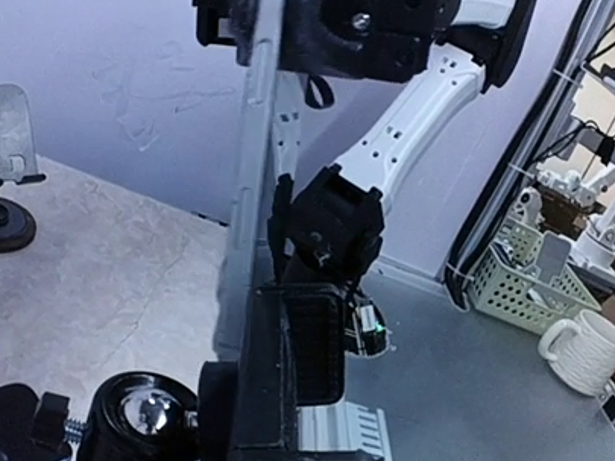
The distance separating the surface at column 78, row 210 and the surface at column 257, row 3 is roughly 0.483 m.
Measured point to point, the surface at column 182, row 134 and the surface at column 208, row 273 are 0.232 m apart.
Taking depth into account, the surface at column 392, row 296 and the surface at column 451, row 431 are 0.233 m apart.
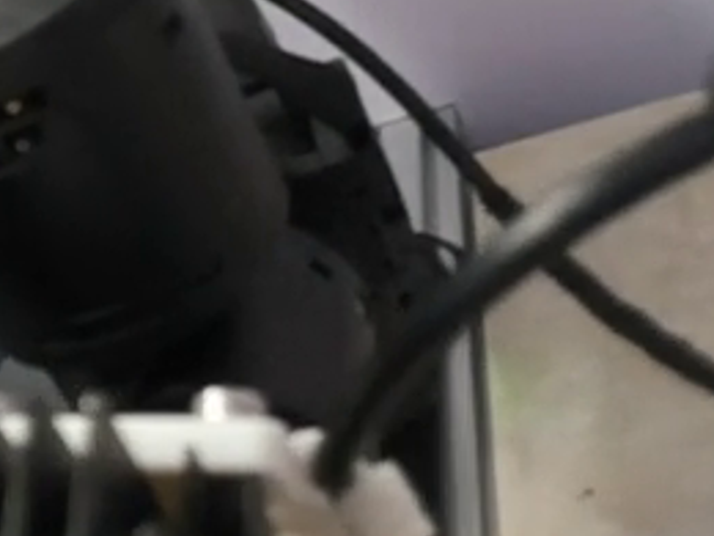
The distance separating the surface at column 553, row 408 and the surface at column 602, row 366 is roughly 0.026 m.
Measured point to point, the surface at column 487, row 221 and the surface at column 308, row 180 are 0.377 m apart.
Taking depth into account, the surface at column 34, row 116 and the surface at column 113, row 185 are 0.016 m apart.
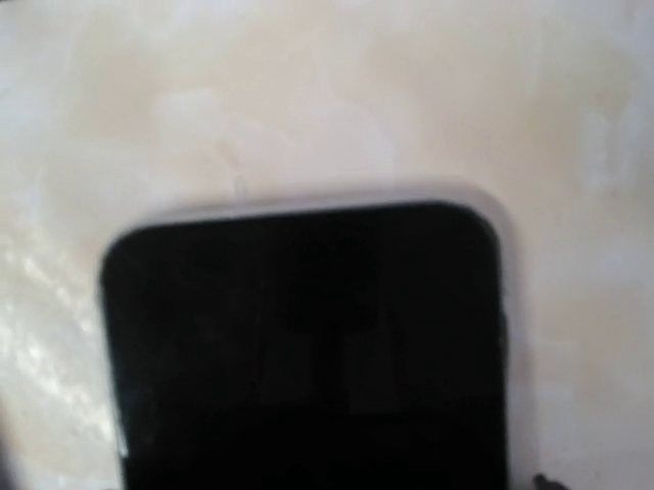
The distance separating the surface at column 124, row 359 and the surface at column 69, row 414 is roughly 0.020 m.
Measured point to point, the surface at column 580, row 462 and the surface at column 231, row 249 are 0.079 m apart.
Taking depth into account, the surface at column 384, row 284 and the surface at column 265, row 100 are 0.038 m apart.
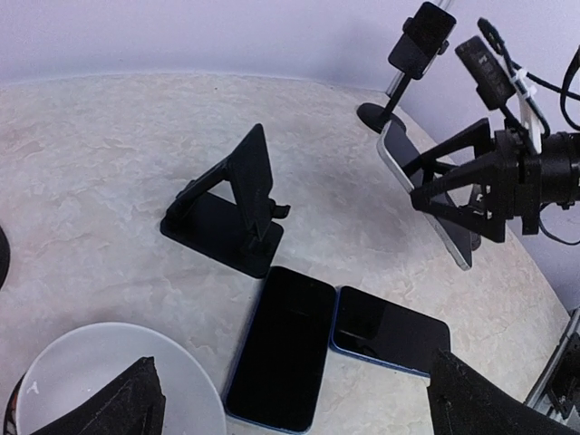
The distance separating the surface at column 113, row 59 and the surface at column 114, row 245 is roughly 0.394 m.
Measured point to point, the surface at column 115, row 220 and the surface at column 168, row 71 are 0.379 m apart.
Taking depth into account, the surface at column 216, row 50 and the surface at column 54, row 281 are 0.499 m apart.
